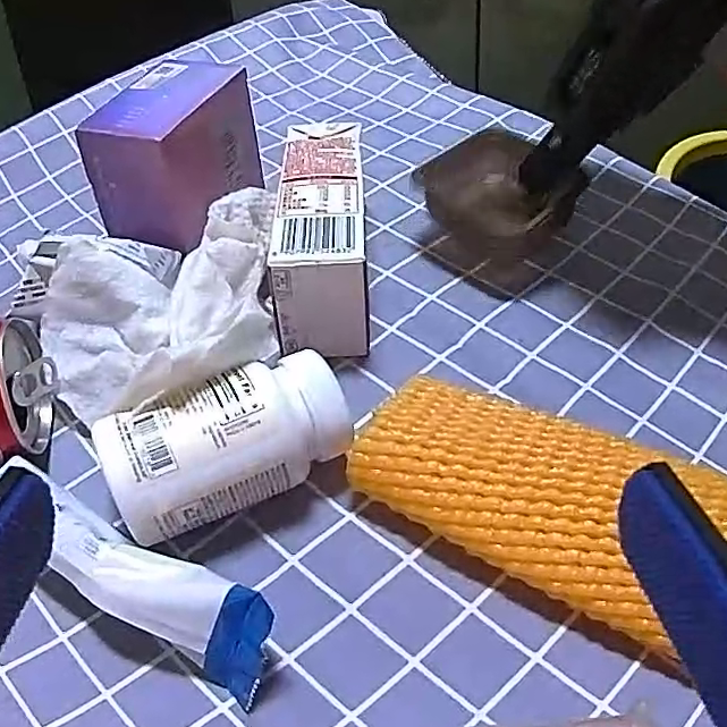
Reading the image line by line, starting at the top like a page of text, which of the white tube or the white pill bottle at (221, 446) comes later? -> The white tube.
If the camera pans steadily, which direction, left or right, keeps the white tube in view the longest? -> Left.
